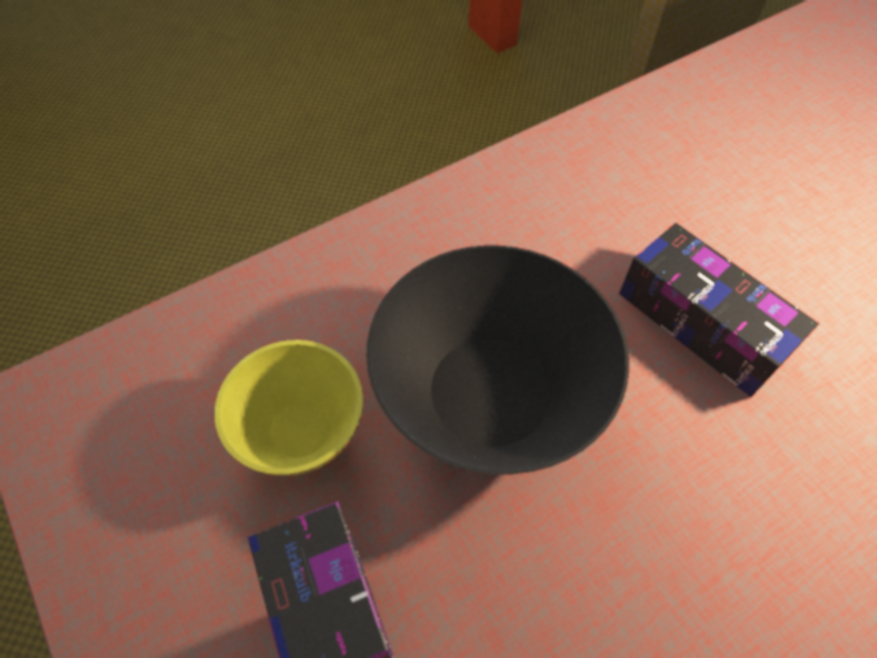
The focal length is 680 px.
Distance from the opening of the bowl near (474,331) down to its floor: 7.8 cm
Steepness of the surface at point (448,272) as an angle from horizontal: 63 deg
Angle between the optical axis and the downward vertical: 31 deg
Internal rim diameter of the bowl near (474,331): 21.1 cm
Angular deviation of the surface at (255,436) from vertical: 38 deg
